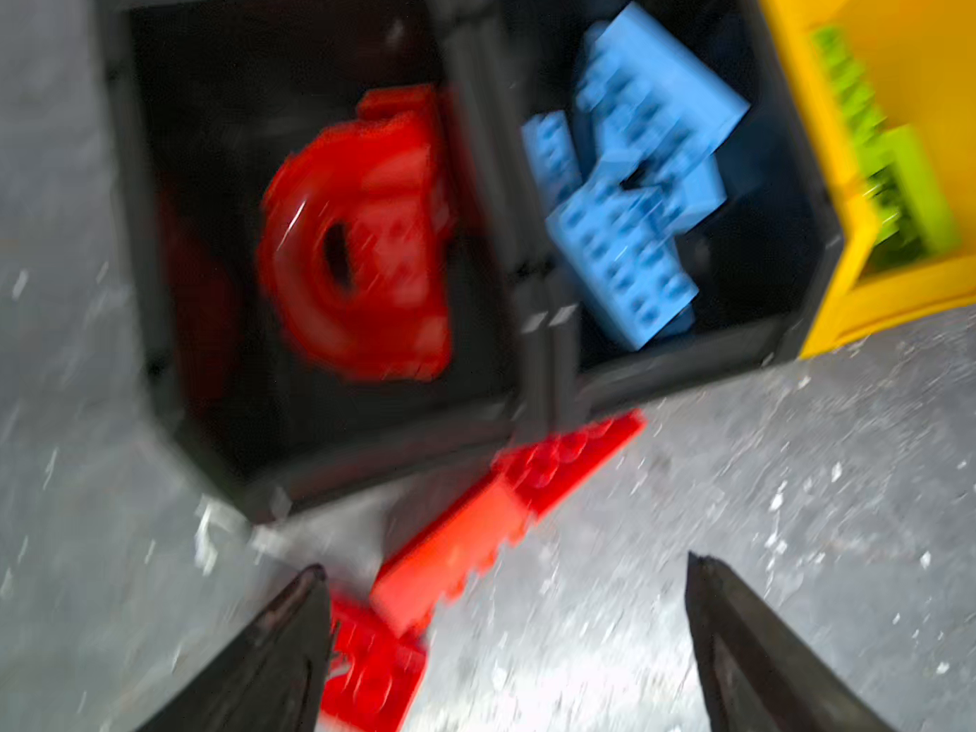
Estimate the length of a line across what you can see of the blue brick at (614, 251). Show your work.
Physical span ≈ 6.2 cm
Endpoints: (577, 192), (661, 326)
Span in the image = √((661 - 577)² + (326 - 192)²) = 158 px
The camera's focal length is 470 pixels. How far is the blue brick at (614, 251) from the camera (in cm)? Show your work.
Distance from the camera = focal length · physical span / span in the image = 470 · 6.2 / 158 = 18.4 cm
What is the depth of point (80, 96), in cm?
22.4
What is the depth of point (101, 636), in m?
0.193
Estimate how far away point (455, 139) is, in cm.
18.3
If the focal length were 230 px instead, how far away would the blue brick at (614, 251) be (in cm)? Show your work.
Distance from the camera = focal length · physical span / span in the image = 230 · 6.2 / 158 = 9.0 cm
